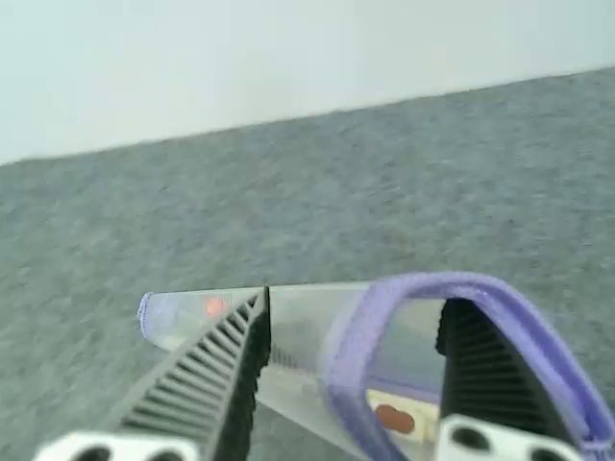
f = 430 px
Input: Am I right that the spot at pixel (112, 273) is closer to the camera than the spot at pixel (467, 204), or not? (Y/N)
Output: Y
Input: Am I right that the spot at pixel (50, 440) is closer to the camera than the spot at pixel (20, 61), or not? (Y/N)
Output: Y
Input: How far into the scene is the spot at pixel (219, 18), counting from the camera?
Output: 39.3 centimeters
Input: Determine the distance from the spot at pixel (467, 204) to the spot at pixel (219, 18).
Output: 28.8 centimeters
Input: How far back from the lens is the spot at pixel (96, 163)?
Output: 43.2 centimeters
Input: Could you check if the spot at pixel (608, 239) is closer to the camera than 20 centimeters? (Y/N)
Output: N
